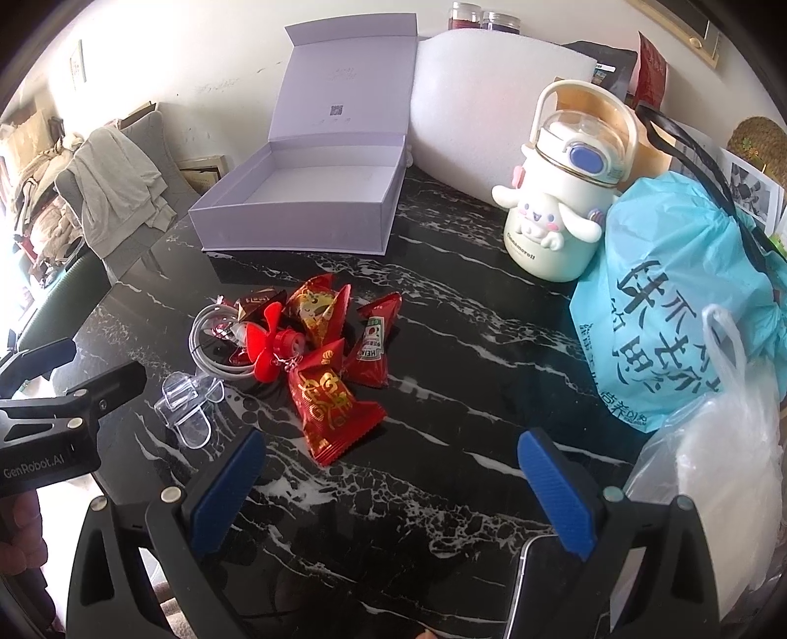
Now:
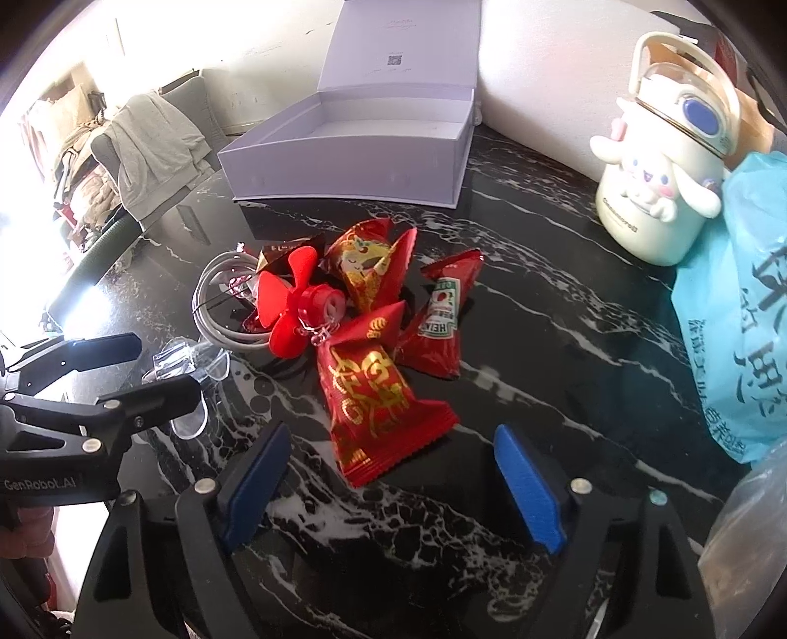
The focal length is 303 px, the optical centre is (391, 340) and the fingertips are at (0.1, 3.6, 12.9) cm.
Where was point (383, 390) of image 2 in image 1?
[335, 397]
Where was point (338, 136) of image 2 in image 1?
[289, 201]
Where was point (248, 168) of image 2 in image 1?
[216, 225]
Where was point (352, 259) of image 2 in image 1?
[307, 308]
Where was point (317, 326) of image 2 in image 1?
[288, 358]
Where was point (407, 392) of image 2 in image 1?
[350, 397]
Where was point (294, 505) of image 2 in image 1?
[282, 484]
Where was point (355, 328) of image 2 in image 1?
[313, 358]
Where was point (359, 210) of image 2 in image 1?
[308, 261]
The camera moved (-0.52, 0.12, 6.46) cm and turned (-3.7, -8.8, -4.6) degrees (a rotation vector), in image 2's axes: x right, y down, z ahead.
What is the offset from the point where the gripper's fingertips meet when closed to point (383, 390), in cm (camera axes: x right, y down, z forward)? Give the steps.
In image 1: (335, 397)
Lens distortion: small
Without the rotation = (335, 397) rotated by (3.7, 8.8, 4.6) degrees = (379, 373)
Disparity in y = 373 - 390 = -17 px
Pixels from centre = 373 - 340 = 33 px
Depth = (focal length × move down - pixels from centre × move ahead) / disparity = (303 × 0.12 - 33 × 6.46) / (-17) = (36.36 - 213.18) / (-17) = -176.82 / (-17) = 10.4 cm
Right of the camera = (x - centre x) × depth / focal length = (383 - 391) × 10.4 / 303 = -0.3 cm
Down from the camera = (y - centre y) × depth / focal length = (390 - 340) × 10.4 / 303 = 1.7 cm
From the fingertips = (right, down, depth) - fingertips = (-0.3, 1.7, 10.4) - (0.1, 3.6, 12.9) = (-0.4, -1.9, -2.5) cm
Between the fingers? no
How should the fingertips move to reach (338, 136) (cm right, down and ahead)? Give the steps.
In image 1: (289, 201)
Lens distortion: too large to triangulate
Estimated depth ≈ 18.4 cm
Right of the camera ≈ -3.9 cm
Down from the camera ≈ -15.0 cm
From the fingertips = (right, down, depth) - fingertips = (-3.9, -15.0, 18.4) - (0.1, 3.6, 12.9) = (-4.0, -18.6, 5.5) cm
Between the fingers? no
